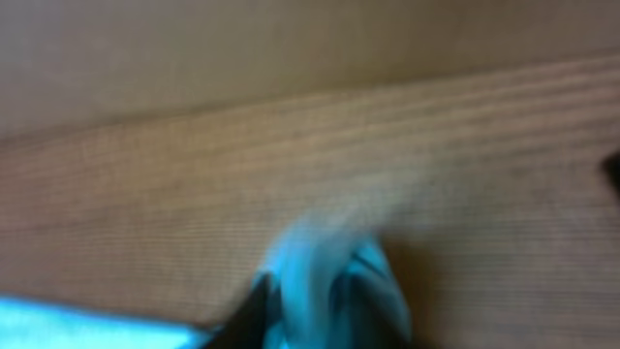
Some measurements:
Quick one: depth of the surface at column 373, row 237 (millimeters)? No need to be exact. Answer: 169 mm
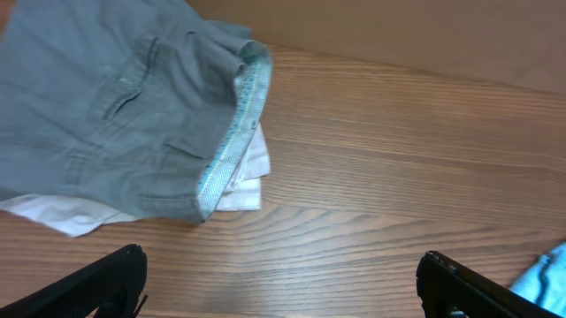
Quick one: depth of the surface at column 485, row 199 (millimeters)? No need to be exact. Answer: 410 mm
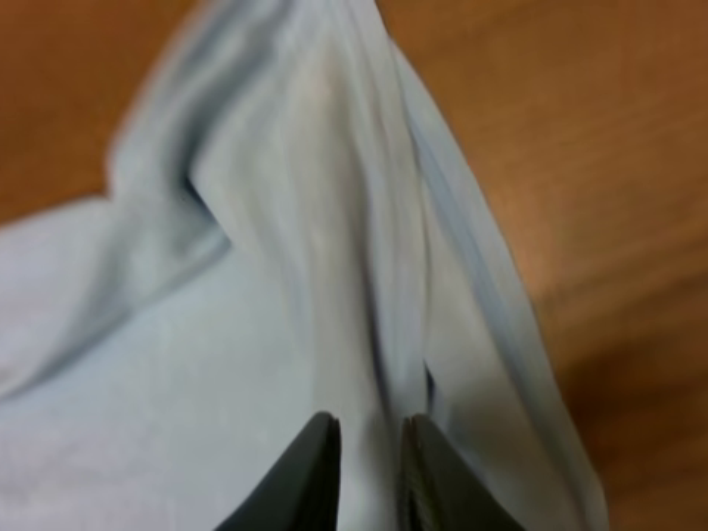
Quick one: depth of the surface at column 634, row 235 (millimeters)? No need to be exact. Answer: 126 mm
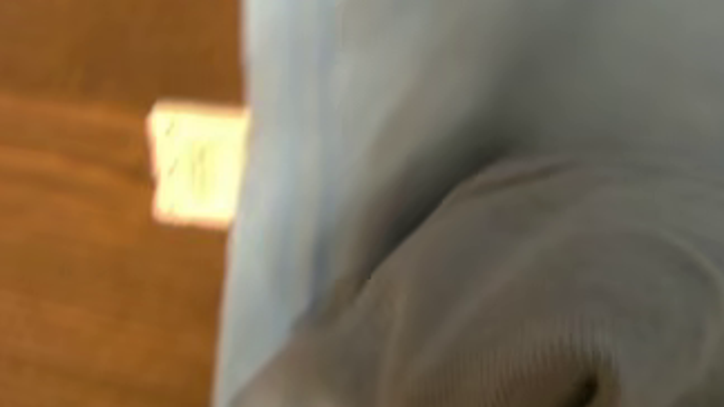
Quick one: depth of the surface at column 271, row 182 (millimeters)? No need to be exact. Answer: 170 mm
